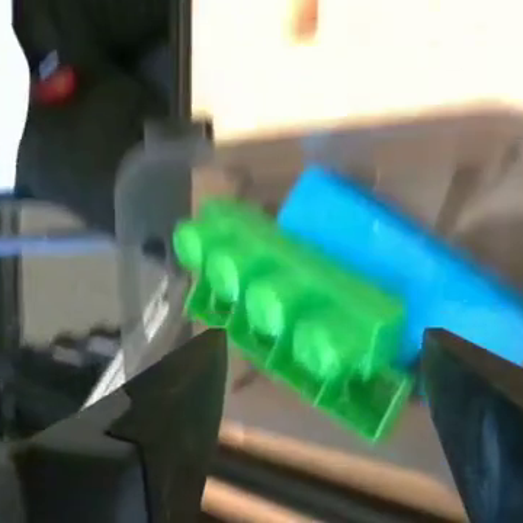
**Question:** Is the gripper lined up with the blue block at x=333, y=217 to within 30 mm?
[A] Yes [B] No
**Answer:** A

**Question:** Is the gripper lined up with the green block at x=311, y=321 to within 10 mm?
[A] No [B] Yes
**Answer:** A

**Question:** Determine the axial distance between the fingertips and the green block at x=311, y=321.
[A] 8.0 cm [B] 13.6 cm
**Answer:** A

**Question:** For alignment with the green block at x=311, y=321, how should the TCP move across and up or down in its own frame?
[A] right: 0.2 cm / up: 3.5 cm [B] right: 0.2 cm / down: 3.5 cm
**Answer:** B

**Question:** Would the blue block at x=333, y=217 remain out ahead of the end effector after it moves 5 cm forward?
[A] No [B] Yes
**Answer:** B

